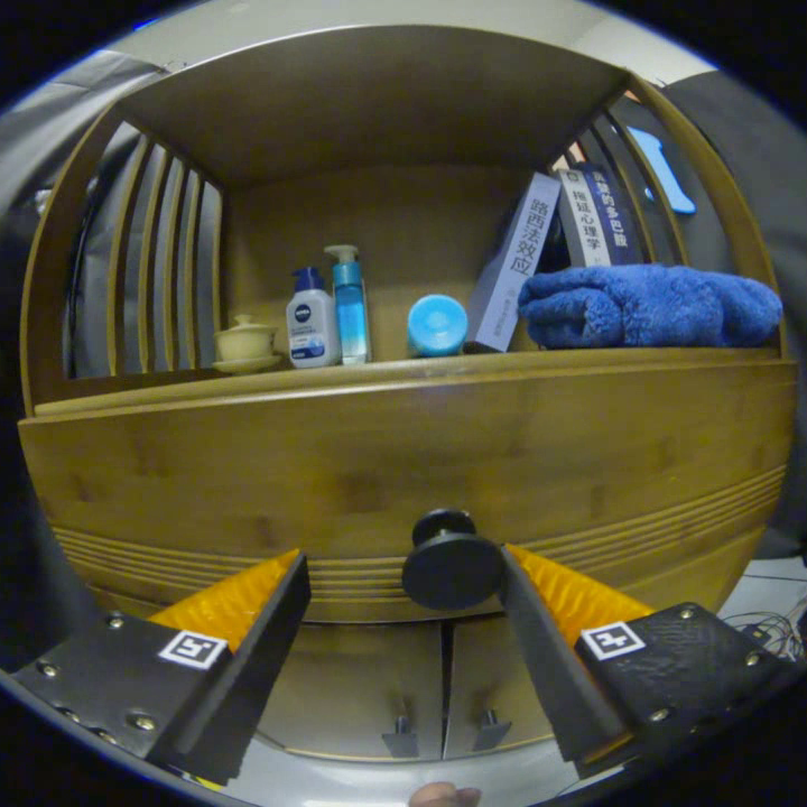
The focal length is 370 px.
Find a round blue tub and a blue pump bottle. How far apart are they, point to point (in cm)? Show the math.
Round blue tub: at (436, 325), depth ≈ 17.7 cm
Blue pump bottle: at (349, 305), depth ≈ 42.1 cm
Offset across the image ≈ 13.1 cm
Depth offset = 42.1 - 17.7 = 24.4 cm
Distance = √(offset across the image² + depth offset²) = √(13.1² + 24.4²) = 27.7 cm
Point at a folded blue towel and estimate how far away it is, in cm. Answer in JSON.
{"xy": [649, 305], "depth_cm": 15.1}
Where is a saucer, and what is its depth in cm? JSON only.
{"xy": [248, 365], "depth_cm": 40.3}
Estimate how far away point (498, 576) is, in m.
0.132
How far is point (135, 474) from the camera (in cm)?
15.5
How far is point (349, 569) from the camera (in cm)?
16.4
